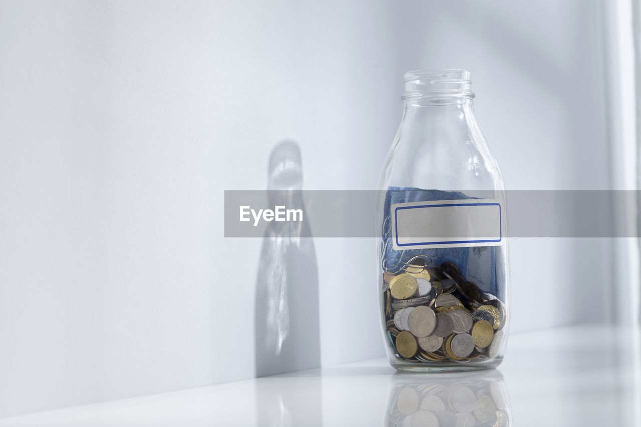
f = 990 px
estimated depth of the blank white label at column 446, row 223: 0.75 meters
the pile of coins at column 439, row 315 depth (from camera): 0.74 meters
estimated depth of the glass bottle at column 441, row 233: 0.75 meters
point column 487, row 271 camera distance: 0.76 meters
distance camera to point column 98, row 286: 0.67 meters
